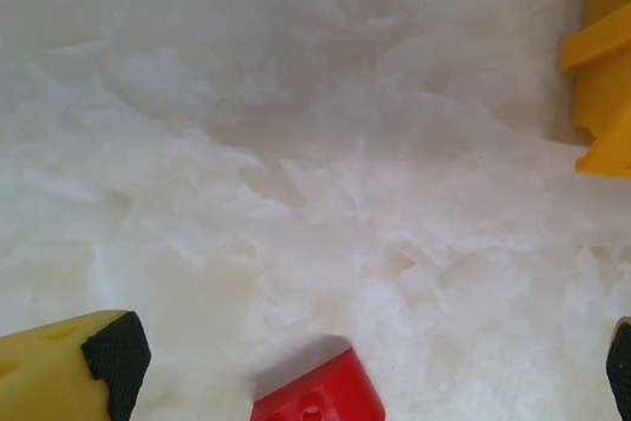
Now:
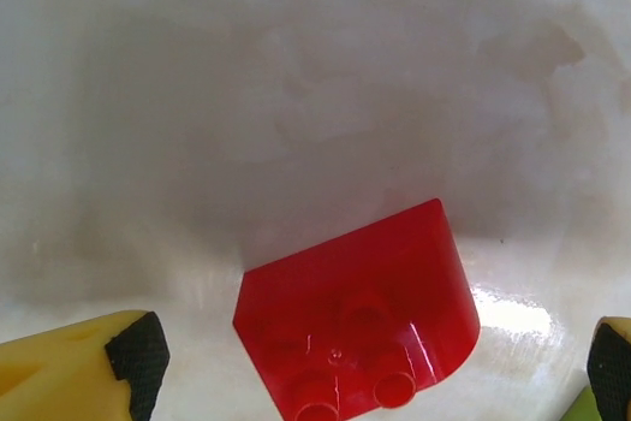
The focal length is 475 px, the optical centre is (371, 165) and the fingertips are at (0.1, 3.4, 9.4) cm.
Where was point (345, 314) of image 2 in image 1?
[304, 413]
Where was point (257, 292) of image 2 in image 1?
[261, 409]
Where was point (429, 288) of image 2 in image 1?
[347, 395]
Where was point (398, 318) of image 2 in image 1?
[333, 413]
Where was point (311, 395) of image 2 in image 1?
out of view
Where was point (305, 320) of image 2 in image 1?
[285, 417]
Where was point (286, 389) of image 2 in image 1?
out of view
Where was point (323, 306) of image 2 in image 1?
[293, 411]
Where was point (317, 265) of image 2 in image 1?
[291, 390]
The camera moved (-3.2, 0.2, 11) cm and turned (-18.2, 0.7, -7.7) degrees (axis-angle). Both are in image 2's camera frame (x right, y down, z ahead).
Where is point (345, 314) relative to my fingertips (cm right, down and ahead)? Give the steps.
Same point in image 1: (304, 413)
Lens distortion: small
Corrected for the turn = (304, 413) rotated by (18.2, -0.7, 7.7) degrees = (285, 234)
Parallax in y = 234 − 314 = -80 px
Pixels from centre = 234 − 165 = 69 px
Depth = (focal length × move down − pixels from centre × move ahead) ÷ parallax = (475 × 0.2 − 69 × 11) ÷ (-80) = (95 − 759) ÷ (-80) = -664 ÷ (-80) = 8.3 cm
Right of the camera = (x − centre x) × depth ÷ focal length = (345 − 371) × 8.3 ÷ 475 = -0.5 cm
Down from the camera = (y − centre y) × depth ÷ focal length = (314 − 165) × 8.3 ÷ 475 = 2.6 cm
Offset = (right, down, depth) − fingertips = (-0.5, 2.6, 8.3) − (0.1, 3.4, 9.4) = (-0.6, -0.8, -1.1) cm
If I closed now, would that point be between the fingertips? maybe
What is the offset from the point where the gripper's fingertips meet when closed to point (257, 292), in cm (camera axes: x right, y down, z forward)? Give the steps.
Same point in image 1: (261, 409)
Lens distortion: small
Corrected for the turn = (261, 409) rotated by (18.2, -0.7, 7.7) degrees = (246, 226)
Parallax in y = 226 − 292 = -66 px
Pixels from centre = 226 − 165 = 61 px
Depth = (focal length × move down − pixels from centre × move ahead) ÷ parallax = (475 × 0.2 − 61 × 11) ÷ (-66) = (95 − 671) ÷ (-66) = -576 ÷ (-66) = 8.7 cm
Right of the camera = (x − centre x) × depth ÷ focal length = (257 − 371) × 8.7 ÷ 475 = -2.1 cm
Down from the camera = (y − centre y) × depth ÷ focal length = (292 − 165) × 8.7 ÷ 475 = 2.3 cm
Offset = (right, down, depth) − fingertips = (-2.1, 2.3, 8.7) − (0.1, 3.4, 9.4) = (-2.2, -1.1, -0.7) cm
If I closed now, would that point be between the fingertips? maybe
